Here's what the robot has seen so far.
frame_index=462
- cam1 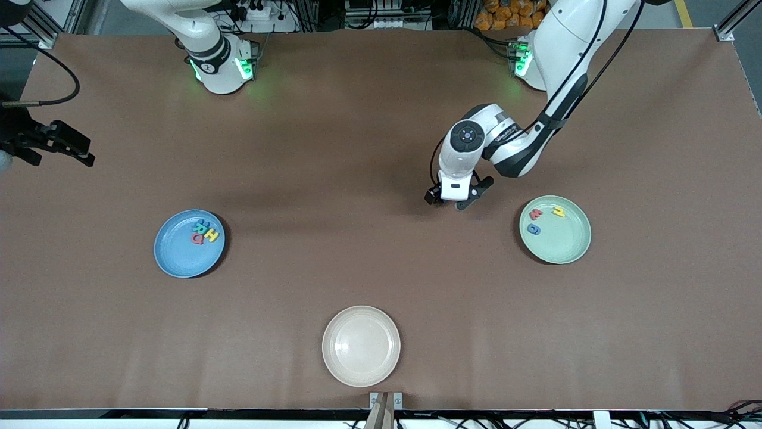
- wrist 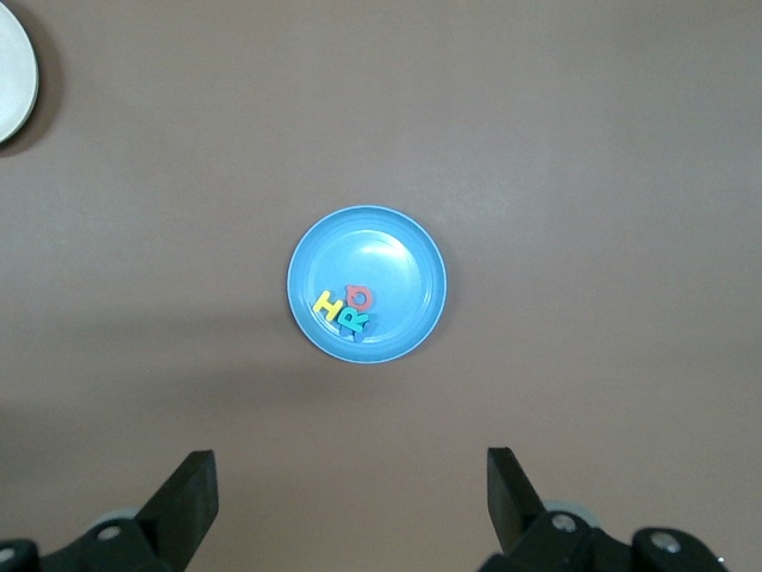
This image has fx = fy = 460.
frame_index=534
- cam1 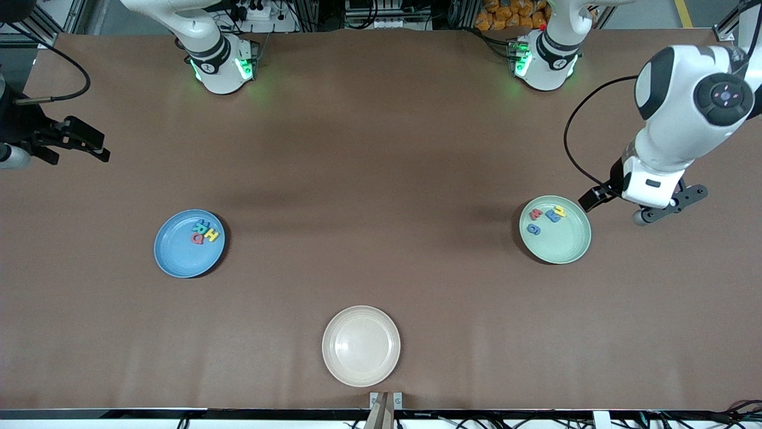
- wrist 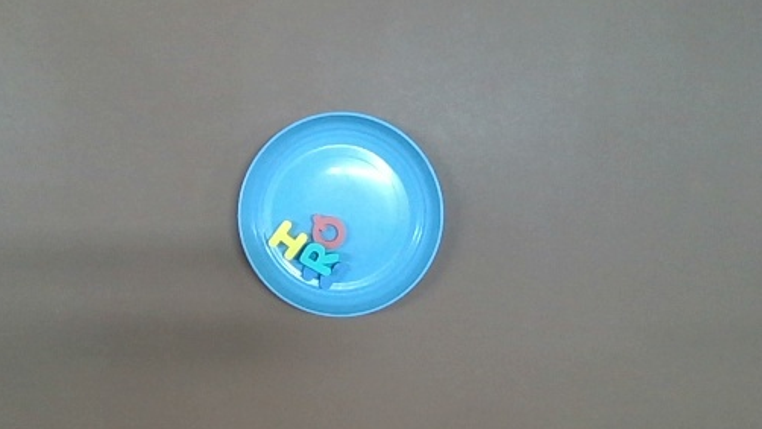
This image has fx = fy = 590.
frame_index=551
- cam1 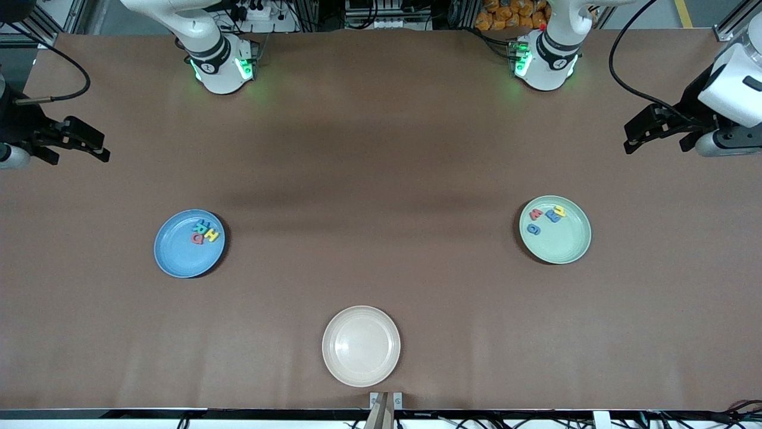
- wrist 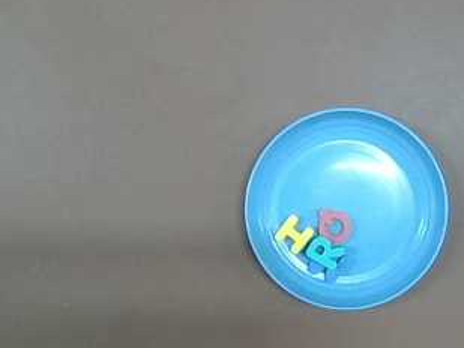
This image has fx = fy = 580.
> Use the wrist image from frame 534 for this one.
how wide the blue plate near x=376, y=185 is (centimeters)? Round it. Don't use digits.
Twenty centimetres
